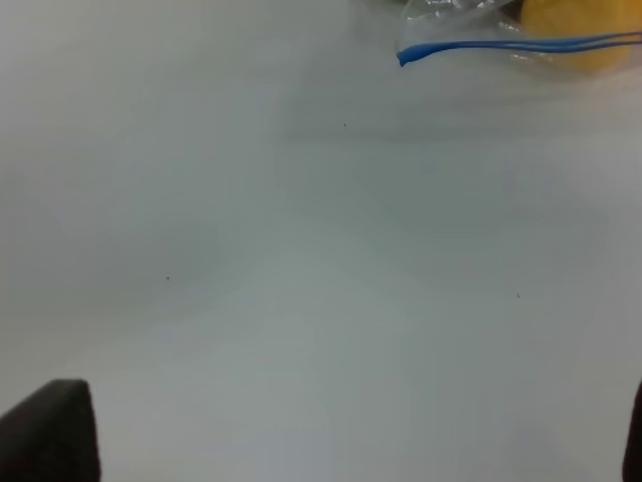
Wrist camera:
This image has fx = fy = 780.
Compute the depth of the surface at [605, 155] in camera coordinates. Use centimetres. 48.6 centimetres.
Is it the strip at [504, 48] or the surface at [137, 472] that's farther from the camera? The strip at [504, 48].
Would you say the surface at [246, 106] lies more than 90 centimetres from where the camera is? Nope.
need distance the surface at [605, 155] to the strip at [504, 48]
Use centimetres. 9.3 centimetres.
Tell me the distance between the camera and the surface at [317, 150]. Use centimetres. 47.9 centimetres.
